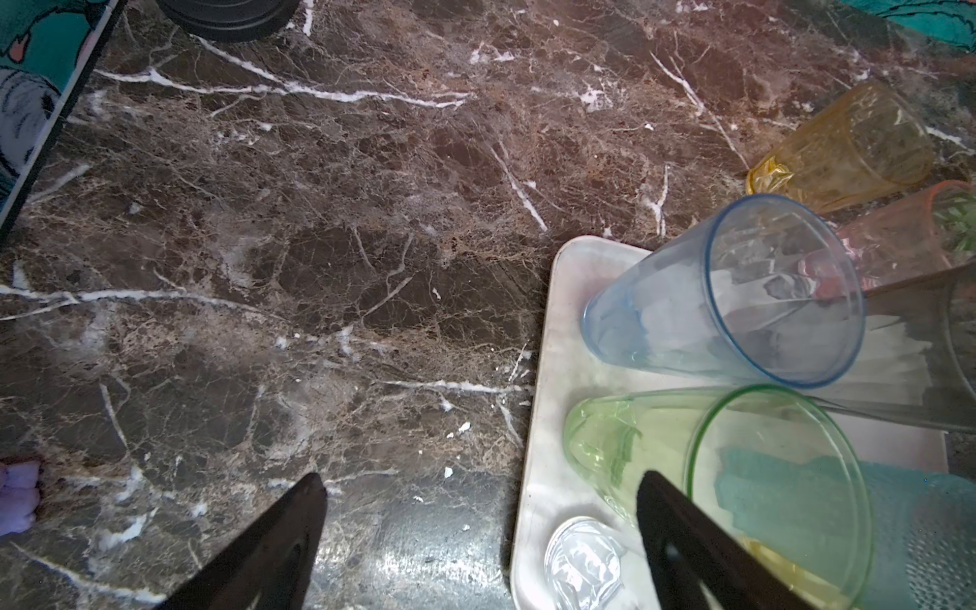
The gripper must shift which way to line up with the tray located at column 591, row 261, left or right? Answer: right
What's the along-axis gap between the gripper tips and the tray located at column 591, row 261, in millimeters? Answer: 210 mm
